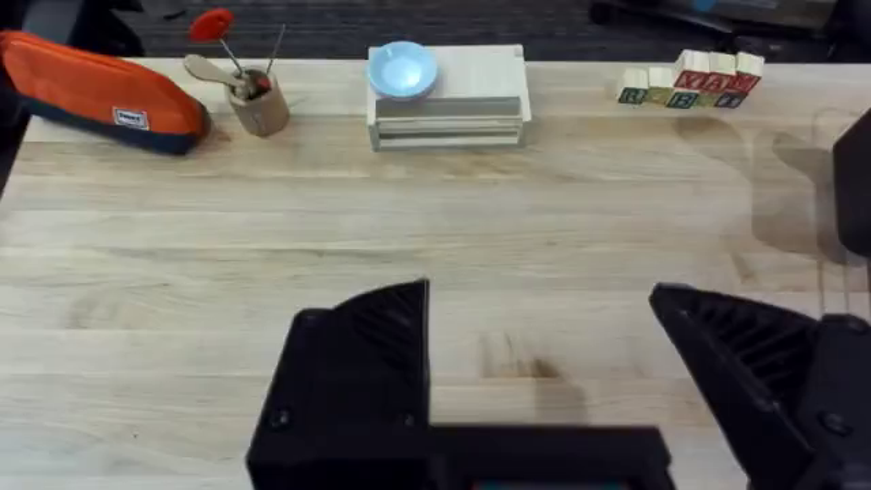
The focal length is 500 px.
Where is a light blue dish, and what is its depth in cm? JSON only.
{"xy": [403, 68], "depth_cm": 57.0}
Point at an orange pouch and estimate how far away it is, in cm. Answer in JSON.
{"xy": [89, 90], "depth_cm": 55.3}
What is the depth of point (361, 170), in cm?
59.2
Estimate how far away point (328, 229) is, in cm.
56.2
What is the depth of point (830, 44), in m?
1.515
